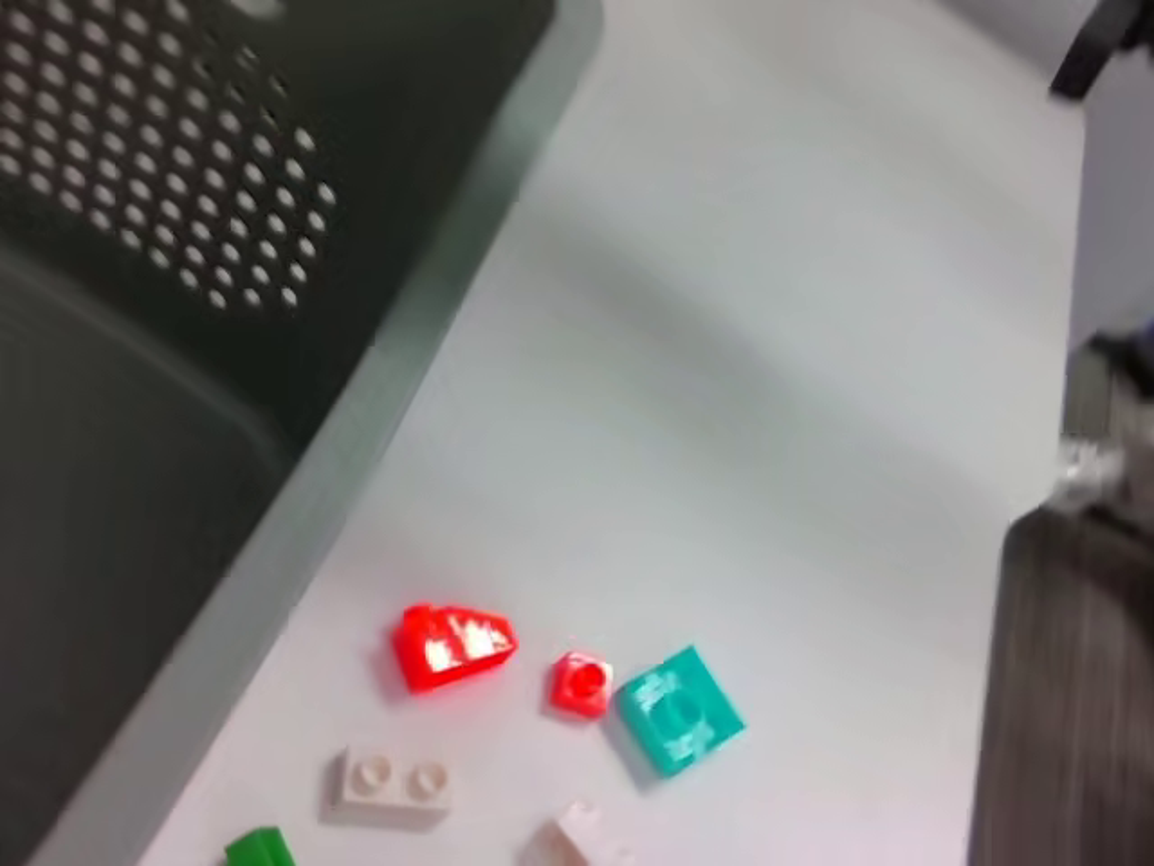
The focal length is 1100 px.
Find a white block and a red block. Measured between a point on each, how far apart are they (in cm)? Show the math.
White block: at (383, 785), depth ≈ 29.7 cm
Red block: at (446, 644), depth ≈ 32.6 cm
Gap in the image plane ≈ 3.5 cm
Depth gap = 32.6 - 29.7 = 2.9 cm
Total distance = √(gap in the image plane² + depth gap²) = √(3.5² + 2.9²) = 4.5 cm
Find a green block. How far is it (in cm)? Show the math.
Position in the image: (675, 708)
Edge pixels: (649, 670), (704, 754)
Size in the image = √((704 - 649)² + (754 - 670)²) = 100 px
True size ≈ 3.1 cm
Distance = focal length · true size / size in the image = 1100 · 3.1 / 100 = 34.1 cm
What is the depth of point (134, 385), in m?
0.34
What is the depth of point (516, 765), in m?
0.33
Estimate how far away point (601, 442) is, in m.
0.41
